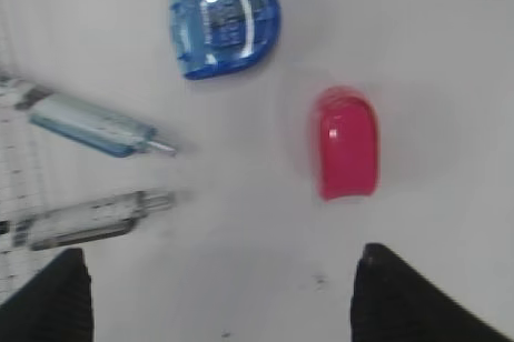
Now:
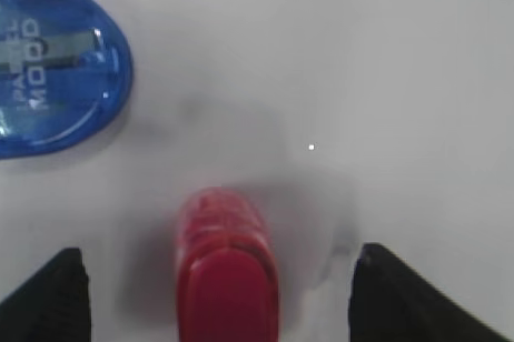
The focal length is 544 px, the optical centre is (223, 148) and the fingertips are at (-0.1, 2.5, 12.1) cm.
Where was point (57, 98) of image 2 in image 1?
[243, 36]
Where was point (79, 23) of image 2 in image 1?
out of view
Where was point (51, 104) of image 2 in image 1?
[240, 40]
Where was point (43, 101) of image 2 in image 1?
[237, 39]
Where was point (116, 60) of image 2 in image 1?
[275, 11]
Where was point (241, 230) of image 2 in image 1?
[355, 95]
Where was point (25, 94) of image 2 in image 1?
[227, 36]
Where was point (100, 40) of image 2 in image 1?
[266, 1]
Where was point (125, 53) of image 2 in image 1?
[279, 7]
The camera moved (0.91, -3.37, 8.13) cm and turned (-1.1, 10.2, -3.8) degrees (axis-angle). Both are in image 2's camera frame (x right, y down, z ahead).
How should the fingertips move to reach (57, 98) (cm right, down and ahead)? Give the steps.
Match in image 1: (243, 36)
Lens distortion: small
Without the rotation = (243, 36) rotated by (1.1, -10.2, 3.8) degrees = (153, 22)
Disparity in x = 153 - 57 = 96 px
Pixels from centre = 153 - 223 = -70 px
Depth = (focal length * move right - pixels from centre * move ahead) / disparity = (544 * 0.91 - (-70) * 8.13) / 96 = (495.04 - (-569.1)) / 96 = 1064.14 / 96 = 11.1 cm
Right of the camera = (x - centre x) * depth / focal length = (57 - 223) * 11.1 / 544 = -3.4 cm
Down from the camera = (y - centre y) * depth / focal length = (98 - 148) * 11.1 / 544 = -1.0 cm
Offset = (right, down, depth) - fingertips = (-3.4, -1.0, 11.1) - (-0.1, 2.5, 12.1) = (-3.3, -3.5, -1.0) cm
Between the fingers? no
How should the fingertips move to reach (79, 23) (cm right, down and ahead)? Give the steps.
Match in image 1: out of view, so can't triangulate
Depth by eye: about 11.1 cm
Right of the camera = (x - centre x) * depth / focal length = (79 - 223) * 11.1 / 544 = -2.9 cm
Down from the camera = (y - centre y) * depth / focal length = (23 - 148) * 11.1 / 544 = -2.6 cm
Offset = (right, down, depth) - fingertips = (-2.9, -2.6, 11.1) - (-0.1, 2.5, 12.1) = (-2.8, -5.1, -1.0) cm
Between the fingers? no
